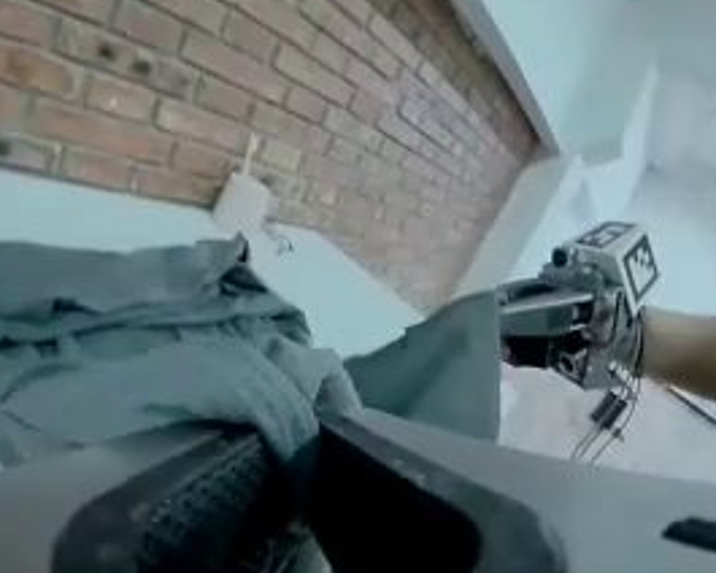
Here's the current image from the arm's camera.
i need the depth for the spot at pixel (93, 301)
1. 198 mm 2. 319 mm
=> 2.
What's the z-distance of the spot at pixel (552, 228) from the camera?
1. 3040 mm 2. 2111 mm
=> 2.
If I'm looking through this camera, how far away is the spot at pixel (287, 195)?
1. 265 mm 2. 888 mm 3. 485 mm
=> 2.
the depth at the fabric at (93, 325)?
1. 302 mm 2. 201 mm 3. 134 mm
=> 1.
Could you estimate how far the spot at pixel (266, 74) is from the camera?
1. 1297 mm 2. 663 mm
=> 2.
